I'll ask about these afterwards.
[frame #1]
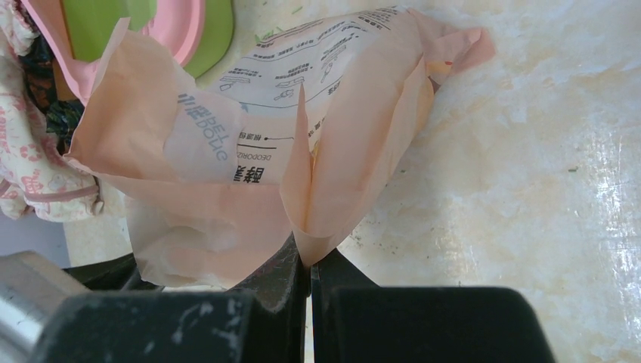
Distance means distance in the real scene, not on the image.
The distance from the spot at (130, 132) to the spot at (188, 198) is 5.0 cm.
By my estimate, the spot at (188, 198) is 18.2 cm from the camera.
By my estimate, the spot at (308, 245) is 11.1 cm from the camera.
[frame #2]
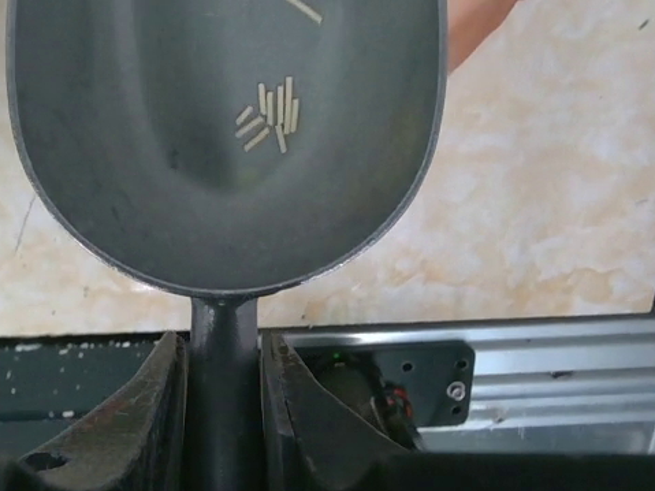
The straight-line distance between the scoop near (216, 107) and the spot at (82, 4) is 3.8 cm.
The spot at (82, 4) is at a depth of 12.6 cm.
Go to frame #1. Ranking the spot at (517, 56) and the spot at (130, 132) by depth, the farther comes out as the spot at (517, 56).
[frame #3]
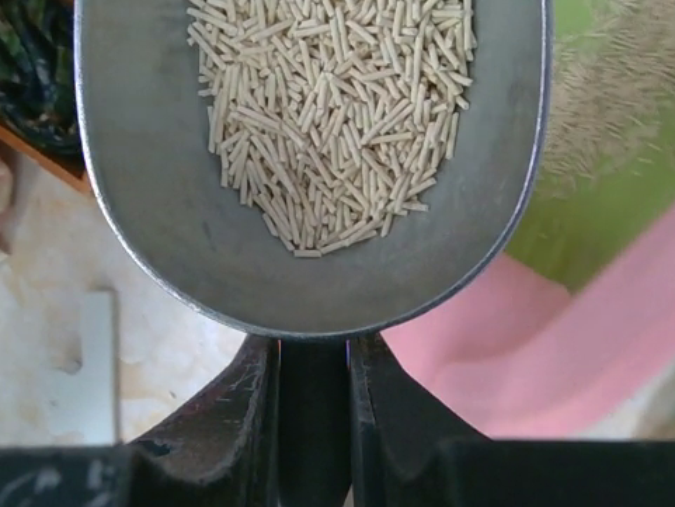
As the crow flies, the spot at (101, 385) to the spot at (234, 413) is 34.3 cm.
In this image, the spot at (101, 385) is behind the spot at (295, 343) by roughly 27.8 cm.
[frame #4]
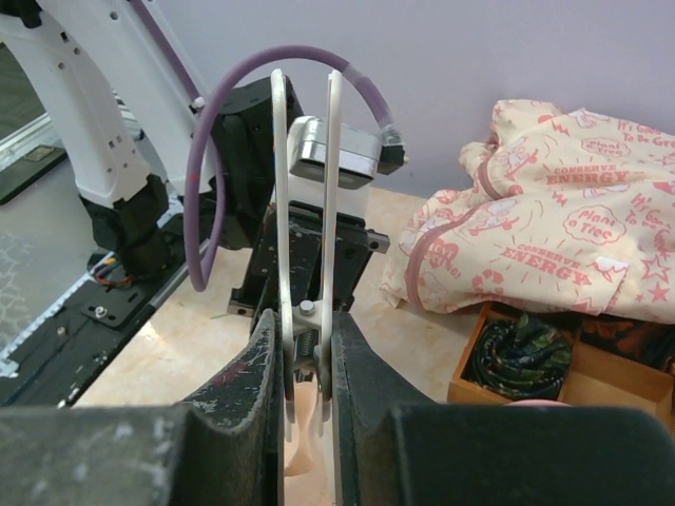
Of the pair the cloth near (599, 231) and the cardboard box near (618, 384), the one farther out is the cardboard box.
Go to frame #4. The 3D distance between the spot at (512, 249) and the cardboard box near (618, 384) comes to 17.0 cm.
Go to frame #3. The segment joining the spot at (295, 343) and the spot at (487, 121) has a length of 5.7 cm.
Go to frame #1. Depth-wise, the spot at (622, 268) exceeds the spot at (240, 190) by 5.7 cm.
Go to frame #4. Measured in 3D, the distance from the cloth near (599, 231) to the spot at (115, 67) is 40.2 cm.
